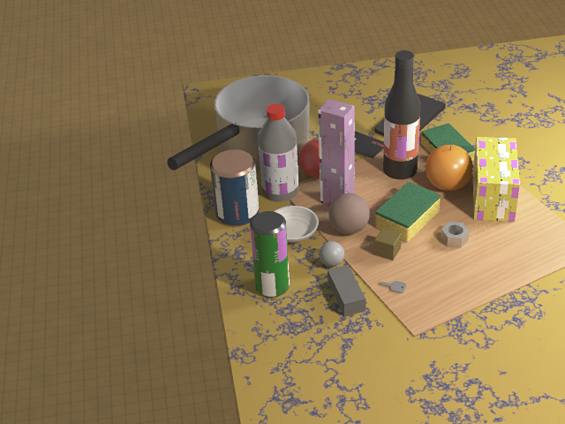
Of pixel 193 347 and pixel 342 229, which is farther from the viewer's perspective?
pixel 193 347

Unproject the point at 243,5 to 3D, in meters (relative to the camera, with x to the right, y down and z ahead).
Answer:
(-0.167, -0.874, 4.144)

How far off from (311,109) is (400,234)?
436 millimetres

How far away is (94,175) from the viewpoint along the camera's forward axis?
3269 millimetres

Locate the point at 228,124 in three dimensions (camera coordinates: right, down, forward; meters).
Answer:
(-0.095, -0.153, 1.705)

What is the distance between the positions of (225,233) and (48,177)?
1.801 m

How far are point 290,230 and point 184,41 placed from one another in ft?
8.114

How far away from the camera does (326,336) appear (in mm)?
1428

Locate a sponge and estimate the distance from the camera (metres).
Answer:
[408, 210], 1.582 metres

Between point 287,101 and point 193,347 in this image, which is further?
point 193,347

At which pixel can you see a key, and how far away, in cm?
(395, 286), 149.5 cm

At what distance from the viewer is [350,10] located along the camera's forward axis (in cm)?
407.1

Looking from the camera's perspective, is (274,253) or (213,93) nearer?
(274,253)

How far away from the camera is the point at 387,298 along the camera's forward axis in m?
1.481

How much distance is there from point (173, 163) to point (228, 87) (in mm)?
272

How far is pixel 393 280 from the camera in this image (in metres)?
1.510

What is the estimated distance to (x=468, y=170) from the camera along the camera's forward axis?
1.634m

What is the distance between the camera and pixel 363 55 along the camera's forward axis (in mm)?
3787

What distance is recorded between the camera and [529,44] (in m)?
2.038
